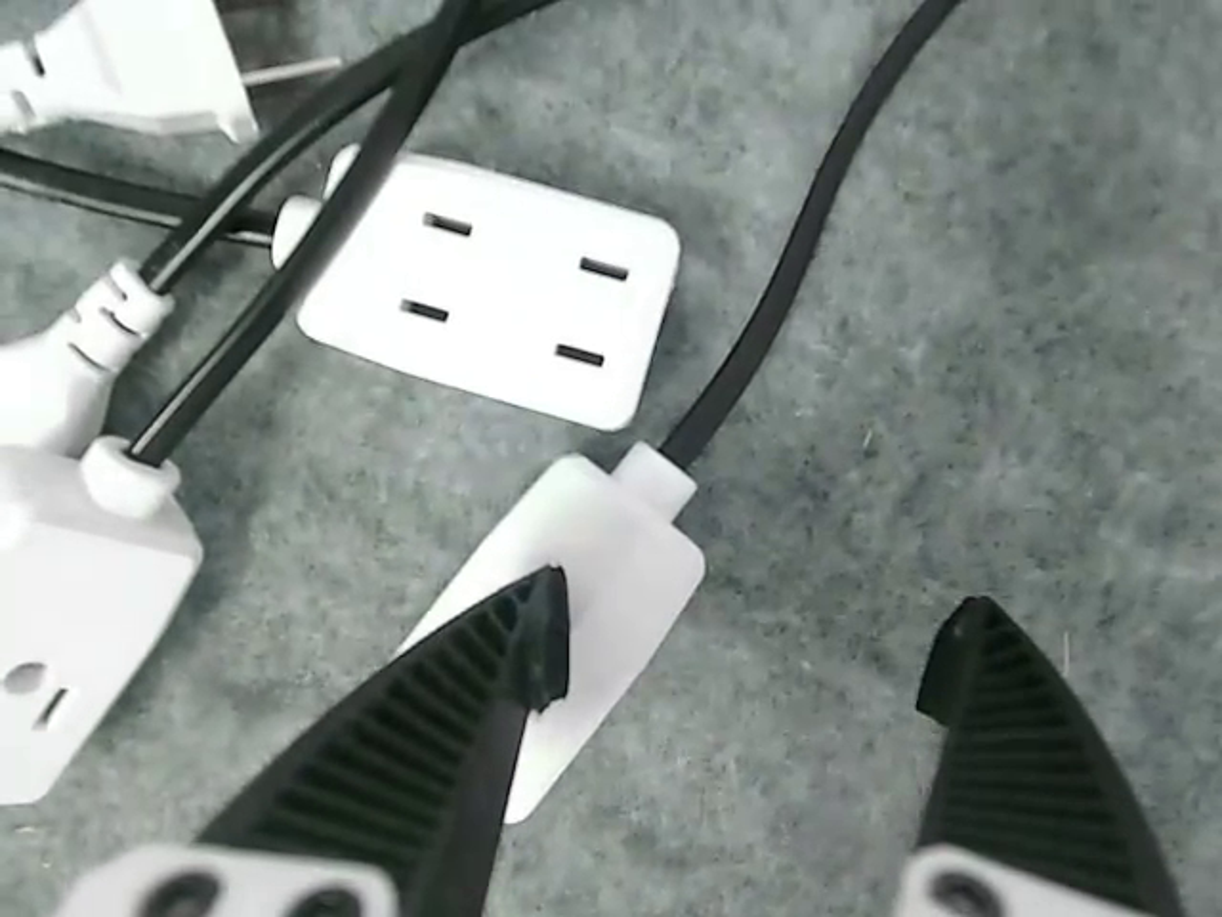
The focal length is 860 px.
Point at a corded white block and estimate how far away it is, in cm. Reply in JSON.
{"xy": [503, 287], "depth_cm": 11.5}
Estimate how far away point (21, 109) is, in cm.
11.4
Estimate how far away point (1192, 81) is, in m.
0.14
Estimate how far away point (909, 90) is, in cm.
13.7
